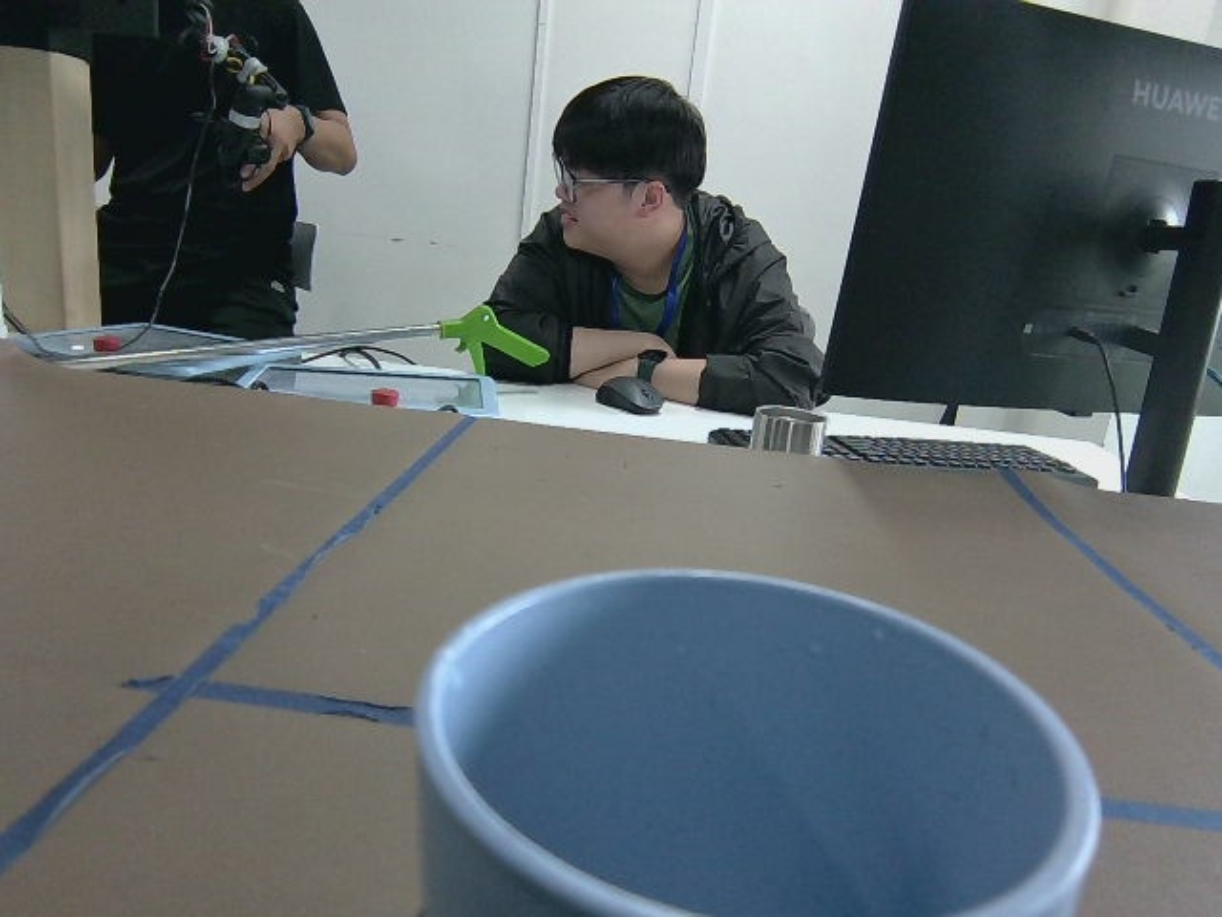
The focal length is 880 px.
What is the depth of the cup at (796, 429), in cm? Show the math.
Real size ~ 5.5 cm
Endpoints: (753, 425), (823, 433)
Size in the image = sqrt((823 - 753)**2 + (433 - 425)**2) = 70 px
Depth = focal length * real size / size in the image = 880 * 5.5 / 70 = 69.1 cm
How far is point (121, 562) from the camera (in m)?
0.37
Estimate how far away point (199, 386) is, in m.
0.68
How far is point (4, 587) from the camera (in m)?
0.34
